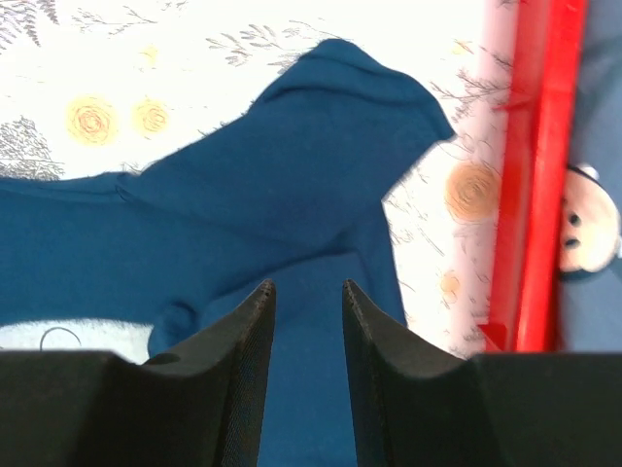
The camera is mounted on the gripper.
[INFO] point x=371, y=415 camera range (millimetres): 74
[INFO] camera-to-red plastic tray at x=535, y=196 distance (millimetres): 184
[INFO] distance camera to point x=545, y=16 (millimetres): 173
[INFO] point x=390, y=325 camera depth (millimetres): 97
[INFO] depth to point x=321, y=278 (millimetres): 266
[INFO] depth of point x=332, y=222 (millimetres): 260
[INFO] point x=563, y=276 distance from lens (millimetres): 247
